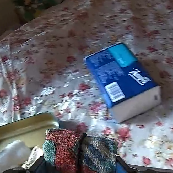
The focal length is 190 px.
is the tray at (20, 127) nearer to camera compared to the white cloth at (2, 155)
Answer in JSON. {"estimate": false}
does the tissue pack at (124, 81) sit further than 50 centimetres away from the lens
Answer in JSON. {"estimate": false}
Tell me the distance from the camera to the spot at (92, 50). In cm, please. No need to be exact. Answer in JSON. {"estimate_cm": 55}
Tell me the distance from the viewpoint to the spot at (90, 141). In cm, please. No need to be exact. Answer in JSON. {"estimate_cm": 12}
